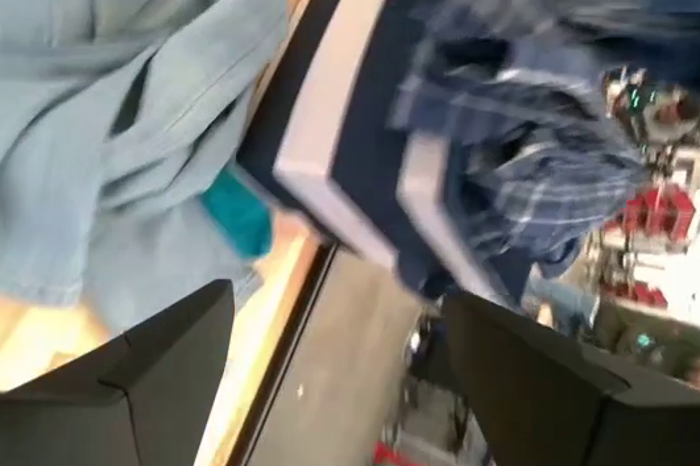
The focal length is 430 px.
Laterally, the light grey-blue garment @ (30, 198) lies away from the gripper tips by 17 cm to the left.
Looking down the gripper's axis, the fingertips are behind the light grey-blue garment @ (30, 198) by 14 cm.
